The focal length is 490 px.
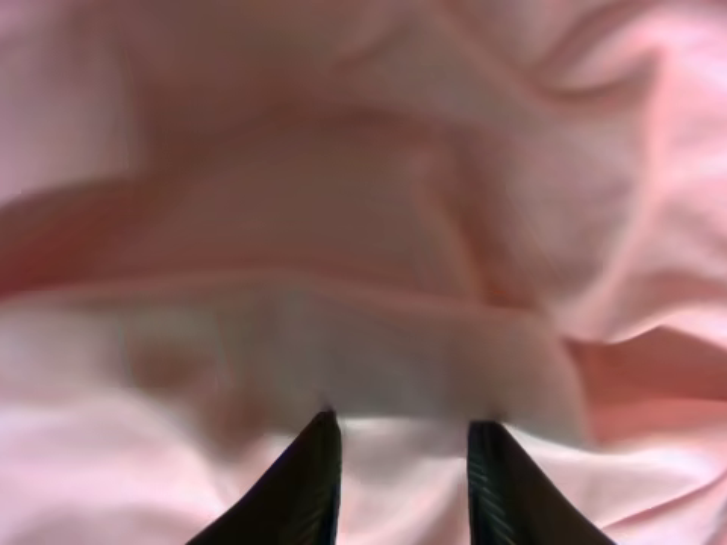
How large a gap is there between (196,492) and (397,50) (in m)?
0.100

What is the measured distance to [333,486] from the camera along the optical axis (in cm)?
9.4

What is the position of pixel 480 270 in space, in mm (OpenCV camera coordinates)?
(22, 0, 89)

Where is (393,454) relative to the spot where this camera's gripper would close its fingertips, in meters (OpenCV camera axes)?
(-0.001, 0.004, 0.009)

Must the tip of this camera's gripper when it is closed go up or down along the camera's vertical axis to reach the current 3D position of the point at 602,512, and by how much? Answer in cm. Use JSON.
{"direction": "down", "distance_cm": 1.8}

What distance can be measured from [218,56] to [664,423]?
0.359ft

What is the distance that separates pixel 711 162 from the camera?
0.082 metres

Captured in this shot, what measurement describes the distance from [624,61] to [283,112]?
0.058 metres

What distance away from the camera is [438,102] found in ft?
0.275

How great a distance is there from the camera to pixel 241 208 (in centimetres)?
9.2

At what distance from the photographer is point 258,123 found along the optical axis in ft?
0.288

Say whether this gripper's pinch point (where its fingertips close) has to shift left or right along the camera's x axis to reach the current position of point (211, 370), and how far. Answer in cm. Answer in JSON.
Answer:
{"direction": "left", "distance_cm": 3.8}

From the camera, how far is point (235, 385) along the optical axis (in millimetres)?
101

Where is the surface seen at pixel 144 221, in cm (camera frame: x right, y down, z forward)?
(-4.0, -0.9, 9.4)

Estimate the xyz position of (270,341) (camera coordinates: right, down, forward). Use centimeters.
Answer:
(-1.8, 1.3, 9.7)

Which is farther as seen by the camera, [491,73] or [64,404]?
[64,404]

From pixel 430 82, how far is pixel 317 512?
0.242 ft

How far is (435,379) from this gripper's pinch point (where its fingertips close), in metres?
0.015

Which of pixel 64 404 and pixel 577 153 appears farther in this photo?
pixel 64 404

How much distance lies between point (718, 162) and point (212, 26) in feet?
0.298

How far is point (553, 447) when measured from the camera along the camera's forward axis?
0.098 meters

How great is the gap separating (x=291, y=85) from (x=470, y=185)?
0.035 m

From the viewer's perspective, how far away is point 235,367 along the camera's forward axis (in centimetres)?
9.9

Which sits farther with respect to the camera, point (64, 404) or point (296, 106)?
point (64, 404)

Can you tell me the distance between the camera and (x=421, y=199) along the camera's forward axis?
0.088m
